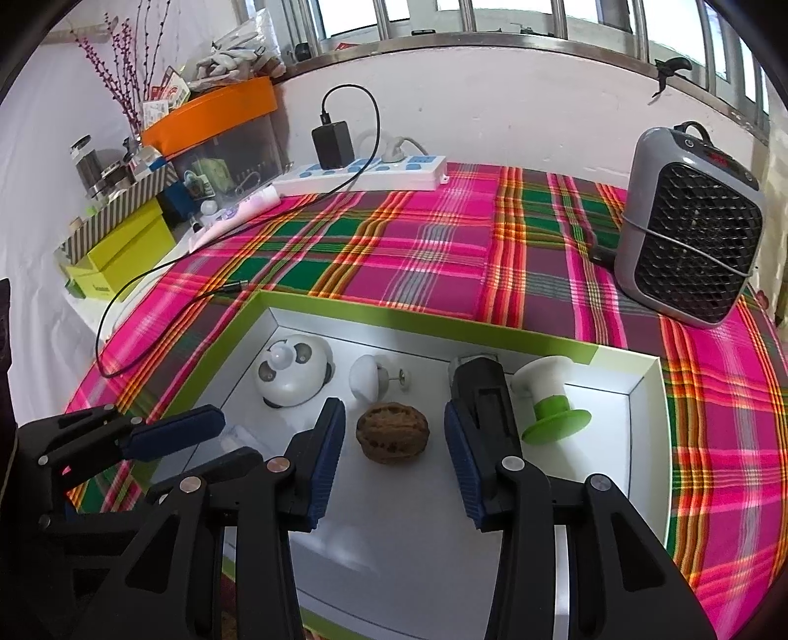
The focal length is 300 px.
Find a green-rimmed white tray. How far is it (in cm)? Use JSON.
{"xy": [635, 374], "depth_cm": 12.0}
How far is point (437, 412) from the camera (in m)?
0.150
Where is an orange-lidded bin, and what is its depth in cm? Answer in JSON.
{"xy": [207, 118], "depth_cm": 31.9}
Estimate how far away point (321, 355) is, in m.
0.170
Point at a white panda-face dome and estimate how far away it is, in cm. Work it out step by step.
Location: (293, 377)
Opposite edges: (277, 341), (311, 398)
Size in pixels = √((311 − 277)² + (398 − 341)²) = 66 px
True size ≈ 3.8 cm
Depth = focal length × true size / size in pixels = 300 × 3.8 / 66 = 17.3 cm
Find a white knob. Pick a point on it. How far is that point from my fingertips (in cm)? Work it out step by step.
Where the fingertips would meet: pixel (394, 413), depth ≈ 12.9 cm
White knob: pixel (366, 377), depth ≈ 14.5 cm
Forward = object depth − fingertip depth = 14.5 − 12.9 = 1.6 cm
Right of the fingertips ≈ -1.3 cm
Down from the fingertips ≈ -1.4 cm
Distance = √(forward² + right² + down²) = √(1.6² + (-1.3)² + (-1.4)²) = 2.5 cm
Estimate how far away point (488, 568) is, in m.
0.094
